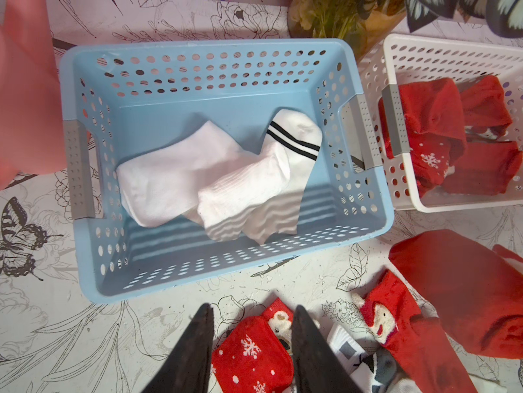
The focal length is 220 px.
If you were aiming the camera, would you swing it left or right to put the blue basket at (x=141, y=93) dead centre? left
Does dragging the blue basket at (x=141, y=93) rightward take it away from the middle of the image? no
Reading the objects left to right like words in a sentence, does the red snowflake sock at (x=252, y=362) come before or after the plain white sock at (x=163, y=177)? after
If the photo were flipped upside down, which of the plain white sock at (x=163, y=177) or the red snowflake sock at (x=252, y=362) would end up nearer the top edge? the red snowflake sock
